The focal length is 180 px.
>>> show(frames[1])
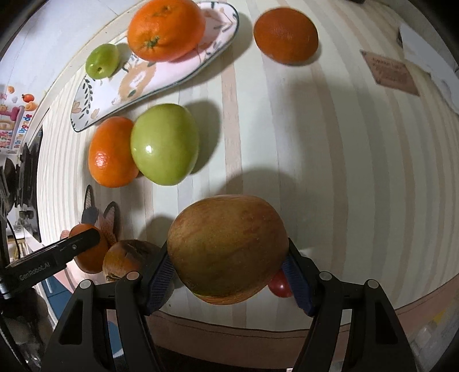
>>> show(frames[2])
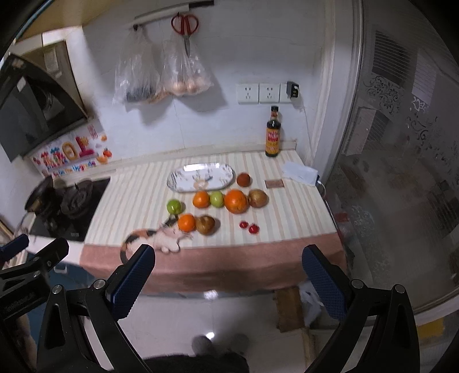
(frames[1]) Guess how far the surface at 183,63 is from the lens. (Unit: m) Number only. 0.139
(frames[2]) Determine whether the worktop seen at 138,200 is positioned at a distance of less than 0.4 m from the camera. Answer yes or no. no
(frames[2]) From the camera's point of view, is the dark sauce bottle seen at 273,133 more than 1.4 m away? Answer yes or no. no
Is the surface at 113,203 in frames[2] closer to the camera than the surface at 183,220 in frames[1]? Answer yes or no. no
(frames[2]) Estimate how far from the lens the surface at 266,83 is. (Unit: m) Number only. 0.618
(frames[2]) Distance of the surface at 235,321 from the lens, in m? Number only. 1.023
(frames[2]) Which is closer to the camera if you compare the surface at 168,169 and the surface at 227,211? surface at 227,211
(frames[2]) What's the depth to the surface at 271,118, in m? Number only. 0.715
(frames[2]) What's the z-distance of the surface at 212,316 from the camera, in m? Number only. 1.057
